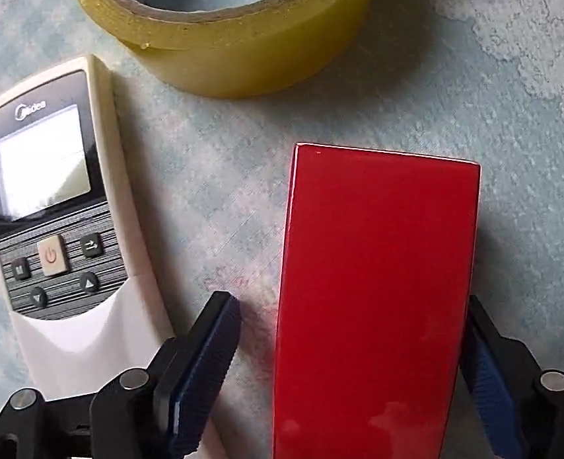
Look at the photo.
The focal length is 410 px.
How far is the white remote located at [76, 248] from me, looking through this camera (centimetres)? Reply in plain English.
Roughly 11.4 cm from the viewpoint.
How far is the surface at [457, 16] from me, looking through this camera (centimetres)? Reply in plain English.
Roughly 11.7 cm from the viewpoint.
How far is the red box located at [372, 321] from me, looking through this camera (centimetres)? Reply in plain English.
Roughly 8.4 cm from the viewpoint.
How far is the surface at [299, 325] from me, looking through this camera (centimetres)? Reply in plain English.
Roughly 8.6 cm from the viewpoint.
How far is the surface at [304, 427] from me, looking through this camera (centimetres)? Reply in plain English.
Roughly 8.6 cm from the viewpoint.
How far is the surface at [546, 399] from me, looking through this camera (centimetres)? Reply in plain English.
Roughly 6.2 cm from the viewpoint.
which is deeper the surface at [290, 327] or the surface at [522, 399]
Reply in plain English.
The surface at [290, 327] is more distant.
